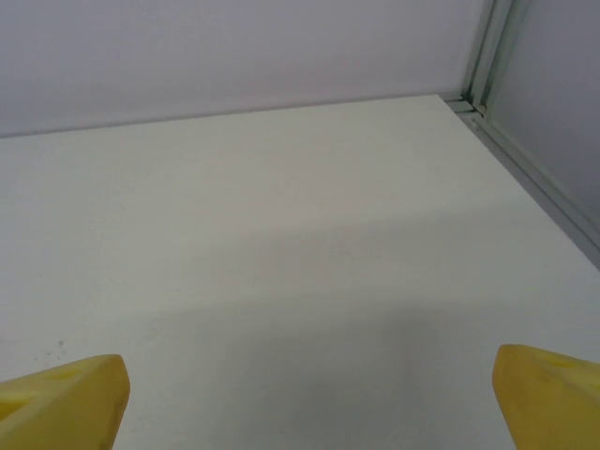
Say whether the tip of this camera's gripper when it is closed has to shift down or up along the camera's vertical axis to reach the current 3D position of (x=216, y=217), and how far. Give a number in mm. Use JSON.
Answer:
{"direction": "up", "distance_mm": 42}

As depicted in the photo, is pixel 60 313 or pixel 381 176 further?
pixel 381 176

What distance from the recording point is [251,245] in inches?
10.33

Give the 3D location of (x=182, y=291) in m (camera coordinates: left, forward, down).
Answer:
(0.078, 0.237, 0.043)

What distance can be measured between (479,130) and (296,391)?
338mm

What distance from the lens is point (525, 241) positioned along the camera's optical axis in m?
0.26

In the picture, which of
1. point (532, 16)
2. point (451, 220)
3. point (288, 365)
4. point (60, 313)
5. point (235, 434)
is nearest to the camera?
point (235, 434)

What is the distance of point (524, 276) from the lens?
0.774 feet

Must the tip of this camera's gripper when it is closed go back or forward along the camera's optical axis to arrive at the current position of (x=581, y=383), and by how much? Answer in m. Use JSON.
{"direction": "back", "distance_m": 0.024}

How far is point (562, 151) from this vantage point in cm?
33.8

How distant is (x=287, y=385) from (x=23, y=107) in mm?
409

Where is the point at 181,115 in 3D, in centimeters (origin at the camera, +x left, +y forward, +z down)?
(13.7, 41.3, -12.4)

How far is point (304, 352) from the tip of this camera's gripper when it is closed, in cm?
11.7

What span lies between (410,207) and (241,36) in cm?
24.1

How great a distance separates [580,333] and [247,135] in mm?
306

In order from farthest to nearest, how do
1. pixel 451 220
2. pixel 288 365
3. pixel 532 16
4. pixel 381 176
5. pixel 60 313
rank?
pixel 532 16
pixel 381 176
pixel 451 220
pixel 60 313
pixel 288 365

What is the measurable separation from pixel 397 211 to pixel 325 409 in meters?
0.16

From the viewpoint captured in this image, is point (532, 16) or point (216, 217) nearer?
point (216, 217)

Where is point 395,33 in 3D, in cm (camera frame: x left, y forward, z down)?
(-9.6, 37.7, -19.9)

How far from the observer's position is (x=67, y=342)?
0.21 metres

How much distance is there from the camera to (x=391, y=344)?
20.6 cm

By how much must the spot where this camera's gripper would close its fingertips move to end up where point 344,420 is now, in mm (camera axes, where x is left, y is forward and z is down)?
(-20, 86, 61)

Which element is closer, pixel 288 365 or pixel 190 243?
pixel 288 365

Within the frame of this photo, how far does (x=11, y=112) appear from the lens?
1.285ft

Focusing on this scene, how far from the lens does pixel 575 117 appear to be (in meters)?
0.32

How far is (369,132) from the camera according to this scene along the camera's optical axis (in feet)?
1.19

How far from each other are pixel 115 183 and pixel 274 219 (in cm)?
15.0
